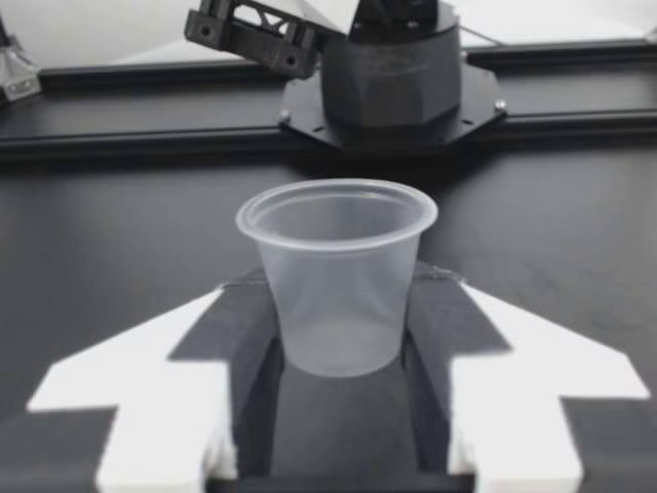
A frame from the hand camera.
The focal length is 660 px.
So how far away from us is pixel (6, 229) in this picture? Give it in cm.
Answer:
Depth: 51.5 centimeters.
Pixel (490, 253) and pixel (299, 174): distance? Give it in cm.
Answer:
About 18.4 centimeters, straight-line.
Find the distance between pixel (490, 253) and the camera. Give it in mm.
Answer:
Estimated at 447 millimeters.
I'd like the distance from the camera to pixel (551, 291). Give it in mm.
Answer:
Roughly 413 millimeters from the viewpoint.
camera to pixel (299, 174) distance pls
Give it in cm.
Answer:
It's roughly 55.0 centimeters from the lens.
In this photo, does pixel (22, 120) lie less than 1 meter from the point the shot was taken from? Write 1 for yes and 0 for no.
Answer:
1
